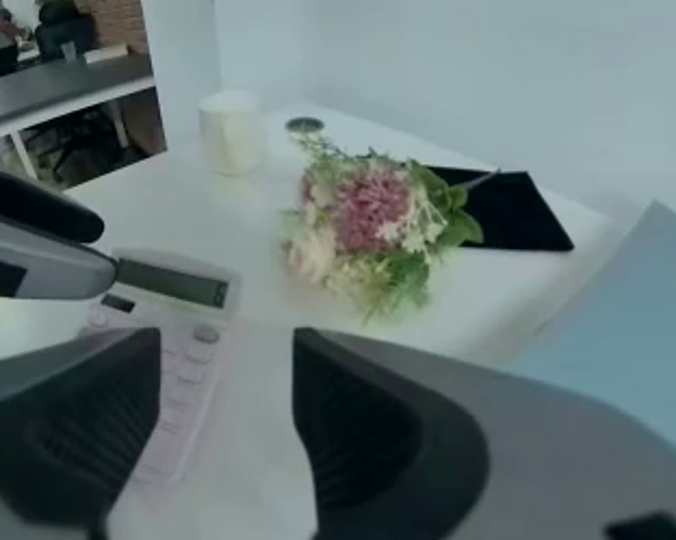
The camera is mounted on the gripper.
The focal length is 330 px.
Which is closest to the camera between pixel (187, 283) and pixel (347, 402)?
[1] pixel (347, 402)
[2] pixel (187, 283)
[1] pixel (347, 402)
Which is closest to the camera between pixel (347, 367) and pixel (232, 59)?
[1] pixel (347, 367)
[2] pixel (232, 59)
[1] pixel (347, 367)
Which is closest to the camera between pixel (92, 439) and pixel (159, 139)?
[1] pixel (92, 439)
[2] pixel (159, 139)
[1] pixel (92, 439)
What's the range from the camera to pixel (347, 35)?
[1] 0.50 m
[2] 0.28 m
[1] 0.50 m
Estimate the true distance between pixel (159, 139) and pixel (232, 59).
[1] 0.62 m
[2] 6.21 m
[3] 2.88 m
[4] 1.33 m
[4] 1.33 m
